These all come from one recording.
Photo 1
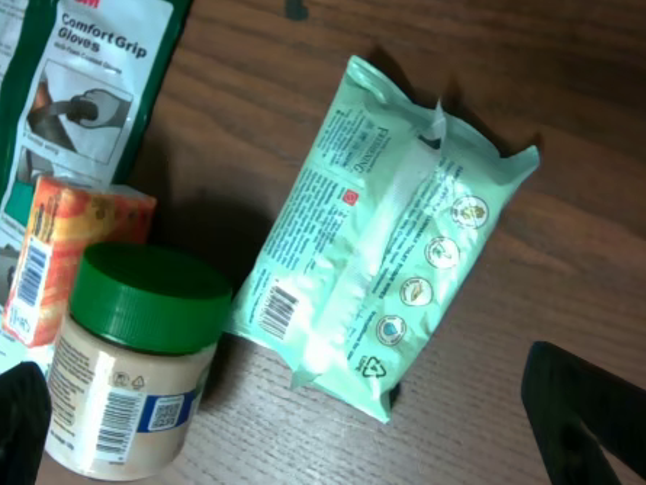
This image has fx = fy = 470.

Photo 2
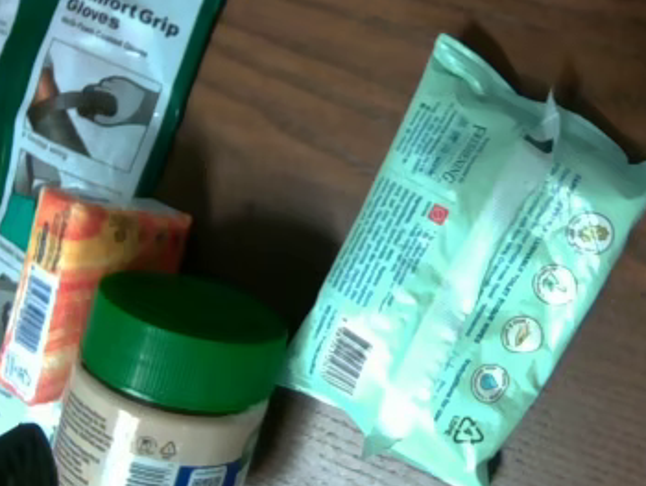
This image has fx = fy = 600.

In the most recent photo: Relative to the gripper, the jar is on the left.
